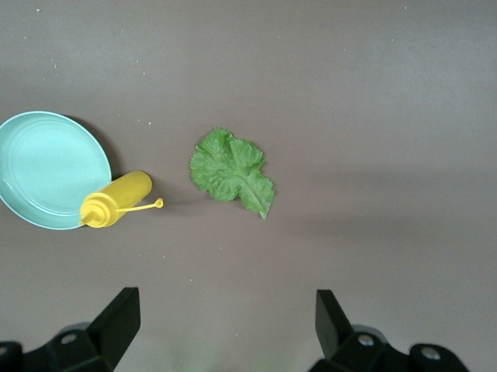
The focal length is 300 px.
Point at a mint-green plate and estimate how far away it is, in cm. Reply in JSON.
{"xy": [54, 163], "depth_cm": 50.1}
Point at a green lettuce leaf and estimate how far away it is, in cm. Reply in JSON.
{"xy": [227, 163], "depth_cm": 49.6}
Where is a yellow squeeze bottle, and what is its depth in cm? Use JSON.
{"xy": [107, 204], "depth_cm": 37.1}
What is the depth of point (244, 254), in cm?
55.1
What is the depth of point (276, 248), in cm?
54.7
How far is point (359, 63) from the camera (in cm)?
46.2
